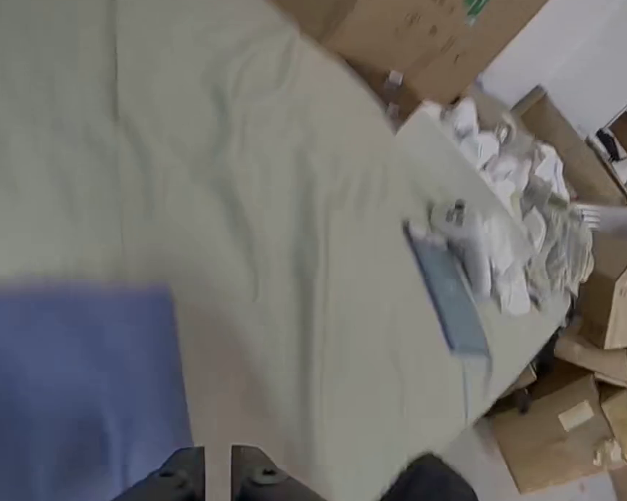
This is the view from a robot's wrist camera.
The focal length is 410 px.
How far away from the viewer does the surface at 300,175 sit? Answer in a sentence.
That's 0.395 m.
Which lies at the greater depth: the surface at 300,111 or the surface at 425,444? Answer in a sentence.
That's the surface at 300,111.
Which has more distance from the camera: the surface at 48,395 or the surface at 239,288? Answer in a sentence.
That's the surface at 239,288.
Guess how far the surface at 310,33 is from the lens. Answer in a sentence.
The camera is 0.726 m from the surface at 310,33.
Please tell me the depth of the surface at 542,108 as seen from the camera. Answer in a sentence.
That's 1.449 m.
